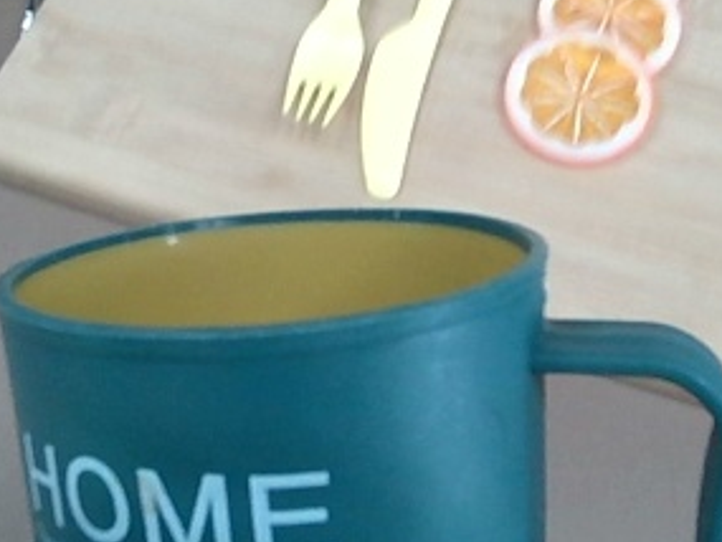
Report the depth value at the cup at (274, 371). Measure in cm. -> 10.8 centimetres
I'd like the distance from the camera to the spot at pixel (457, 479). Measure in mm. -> 120 millimetres
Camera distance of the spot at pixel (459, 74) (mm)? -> 383 millimetres
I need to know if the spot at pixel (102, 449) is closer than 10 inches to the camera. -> yes
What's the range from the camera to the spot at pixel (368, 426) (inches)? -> 4.4 inches
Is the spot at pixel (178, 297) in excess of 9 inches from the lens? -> no
